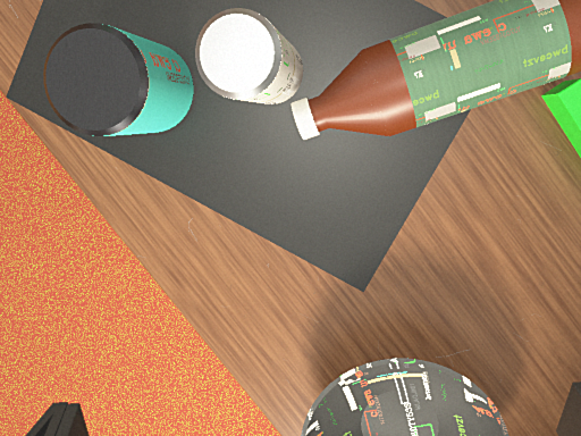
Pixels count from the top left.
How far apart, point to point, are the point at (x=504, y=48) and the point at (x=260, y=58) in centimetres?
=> 17 cm
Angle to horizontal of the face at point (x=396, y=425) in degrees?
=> 0 degrees
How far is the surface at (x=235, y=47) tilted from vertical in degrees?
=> 90 degrees
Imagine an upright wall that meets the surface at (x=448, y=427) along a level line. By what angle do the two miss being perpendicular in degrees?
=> 35 degrees
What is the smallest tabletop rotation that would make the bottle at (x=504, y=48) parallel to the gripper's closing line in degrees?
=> 18 degrees
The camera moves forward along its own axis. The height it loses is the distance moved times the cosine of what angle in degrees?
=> 12 degrees
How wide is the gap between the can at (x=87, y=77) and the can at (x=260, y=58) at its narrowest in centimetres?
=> 4 cm
